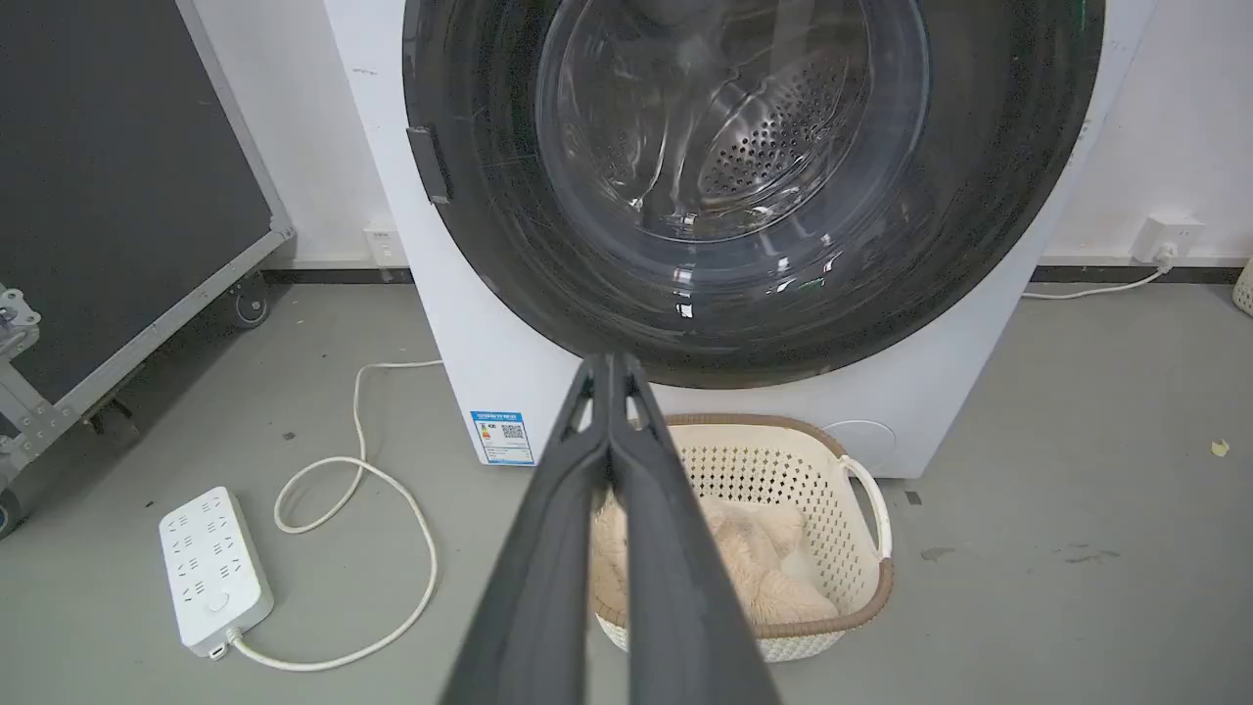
the white washing machine distance to camera	0.453 m
the power strip at column 219, row 588 real width	0.107 m
the cream basket at column 759, row 458 depth value	0.592 m
